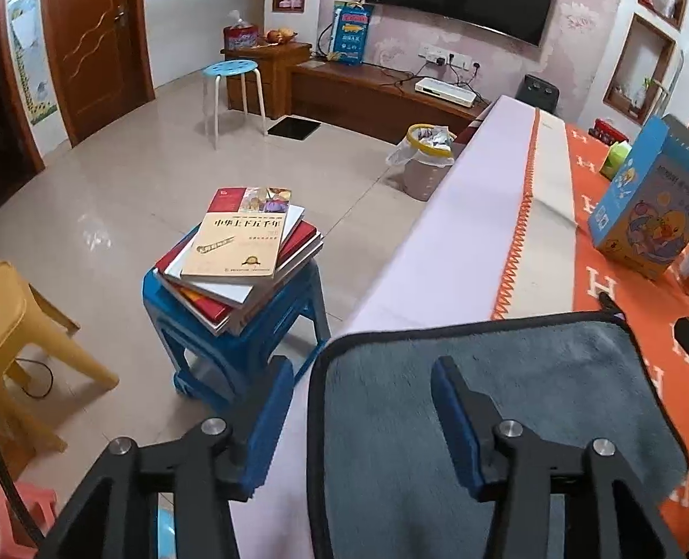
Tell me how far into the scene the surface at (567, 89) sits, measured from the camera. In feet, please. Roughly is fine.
approx. 4 ft

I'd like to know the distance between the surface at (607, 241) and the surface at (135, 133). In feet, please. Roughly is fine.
approx. 9 ft

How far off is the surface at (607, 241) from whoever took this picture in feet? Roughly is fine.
approx. 1 ft

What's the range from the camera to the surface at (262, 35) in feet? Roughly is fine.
approx. 6 ft

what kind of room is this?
It looks like a living room in a home.

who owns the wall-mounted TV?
I can't tell who owns the TV from this photo.

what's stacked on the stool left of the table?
It's a stack of books.

